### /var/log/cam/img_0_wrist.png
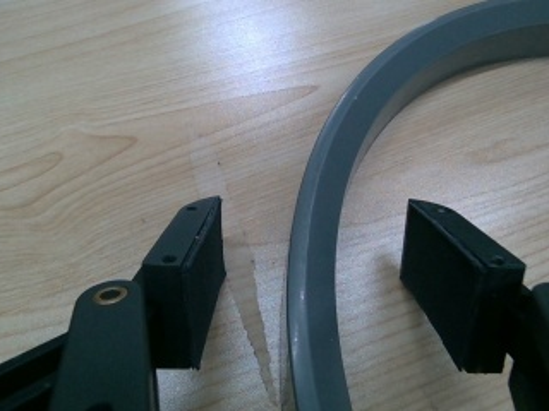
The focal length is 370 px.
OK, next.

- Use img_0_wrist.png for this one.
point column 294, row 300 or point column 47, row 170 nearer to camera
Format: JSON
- {"estimate": "point column 294, row 300"}
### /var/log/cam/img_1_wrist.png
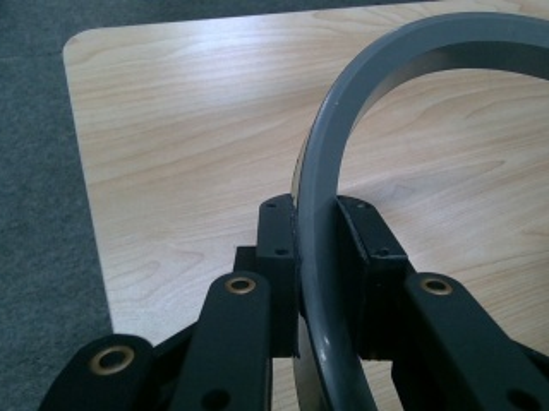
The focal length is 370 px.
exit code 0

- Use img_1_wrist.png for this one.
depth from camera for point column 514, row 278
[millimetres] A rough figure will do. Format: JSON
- {"estimate_mm": 250}
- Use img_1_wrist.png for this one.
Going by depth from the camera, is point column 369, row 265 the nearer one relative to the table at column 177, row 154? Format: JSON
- {"estimate": true}
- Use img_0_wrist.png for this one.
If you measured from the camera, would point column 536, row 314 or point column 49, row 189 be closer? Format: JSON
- {"estimate": "point column 536, row 314"}
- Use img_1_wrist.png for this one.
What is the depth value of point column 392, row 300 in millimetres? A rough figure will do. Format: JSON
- {"estimate_mm": 76}
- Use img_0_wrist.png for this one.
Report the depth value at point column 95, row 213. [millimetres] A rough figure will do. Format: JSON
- {"estimate_mm": 119}
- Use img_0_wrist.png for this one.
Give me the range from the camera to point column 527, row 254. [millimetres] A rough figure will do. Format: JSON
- {"estimate_mm": 111}
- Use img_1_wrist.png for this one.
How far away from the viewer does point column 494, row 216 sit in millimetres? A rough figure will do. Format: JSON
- {"estimate_mm": 270}
